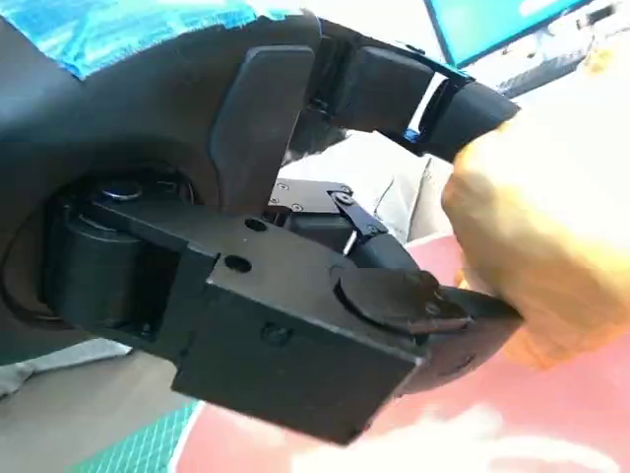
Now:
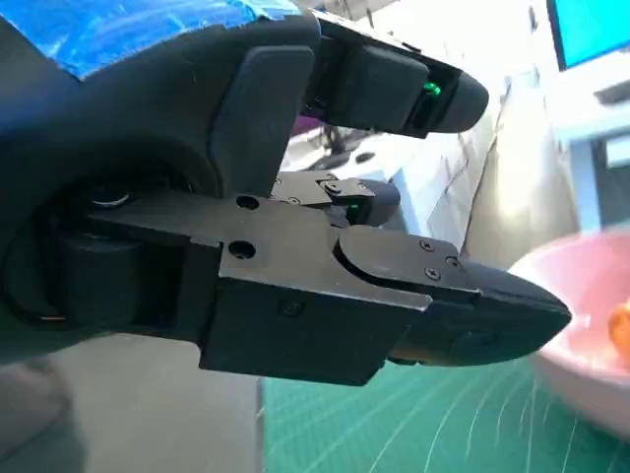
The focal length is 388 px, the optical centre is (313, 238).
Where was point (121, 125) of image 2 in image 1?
on the gripper
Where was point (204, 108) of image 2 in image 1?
on the gripper
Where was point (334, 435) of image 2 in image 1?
out of view
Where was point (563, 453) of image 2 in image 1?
out of view
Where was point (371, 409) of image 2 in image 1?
out of view
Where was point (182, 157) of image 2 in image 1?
on the gripper
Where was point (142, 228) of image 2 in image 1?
on the gripper
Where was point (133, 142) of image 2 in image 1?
on the gripper
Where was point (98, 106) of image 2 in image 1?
on the gripper
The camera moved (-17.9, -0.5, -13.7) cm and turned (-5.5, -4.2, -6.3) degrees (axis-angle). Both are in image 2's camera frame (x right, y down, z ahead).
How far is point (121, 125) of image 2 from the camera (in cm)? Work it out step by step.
Match in image 1: it moves with the camera, so can't triangulate
Depth by eye ≈ 5.4 cm
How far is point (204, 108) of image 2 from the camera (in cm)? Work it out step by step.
Match in image 1: it moves with the camera, so can't triangulate
Depth by eye ≈ 6.2 cm
